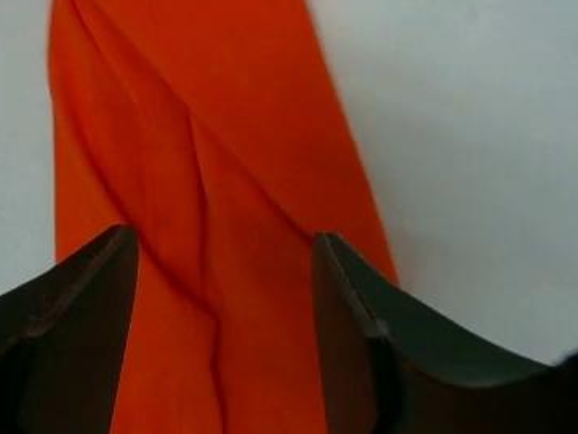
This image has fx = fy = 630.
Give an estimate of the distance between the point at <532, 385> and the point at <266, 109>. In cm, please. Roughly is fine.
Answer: Approx. 21 centimetres
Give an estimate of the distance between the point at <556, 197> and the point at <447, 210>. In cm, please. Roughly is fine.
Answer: Approx. 4 centimetres
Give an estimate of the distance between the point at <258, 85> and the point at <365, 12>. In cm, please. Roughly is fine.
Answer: Approx. 5 centimetres
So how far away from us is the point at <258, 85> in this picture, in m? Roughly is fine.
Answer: Approx. 0.24 metres
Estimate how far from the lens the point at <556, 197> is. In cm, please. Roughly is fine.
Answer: Approx. 25 centimetres
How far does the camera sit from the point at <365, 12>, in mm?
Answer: Approx. 231 millimetres
